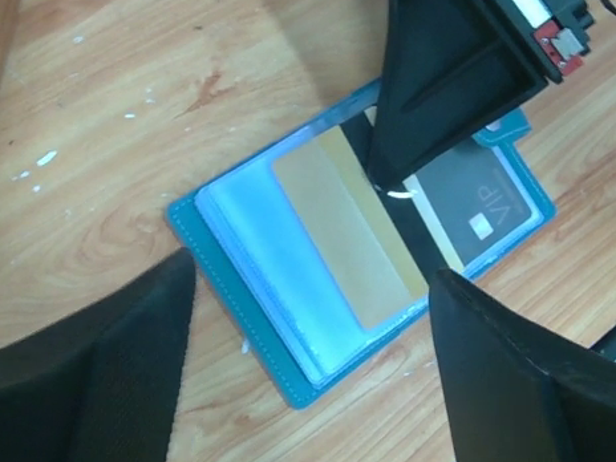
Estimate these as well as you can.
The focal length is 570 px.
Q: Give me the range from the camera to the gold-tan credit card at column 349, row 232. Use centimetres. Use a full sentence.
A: The z-distance from the camera to the gold-tan credit card at column 349, row 232 is 25.0 centimetres.
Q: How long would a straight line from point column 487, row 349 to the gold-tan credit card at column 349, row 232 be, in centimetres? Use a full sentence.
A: The real-world distance between point column 487, row 349 and the gold-tan credit card at column 349, row 232 is approximately 15.1 centimetres.
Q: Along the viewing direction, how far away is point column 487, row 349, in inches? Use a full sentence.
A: Relative to the camera, point column 487, row 349 sits at a depth of 4.0 inches.
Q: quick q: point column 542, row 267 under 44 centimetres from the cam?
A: Yes.
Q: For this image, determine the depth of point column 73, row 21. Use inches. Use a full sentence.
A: Point column 73, row 21 has a depth from the camera of 9.8 inches.
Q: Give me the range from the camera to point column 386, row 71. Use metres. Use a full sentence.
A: The z-distance from the camera to point column 386, row 71 is 0.223 metres.
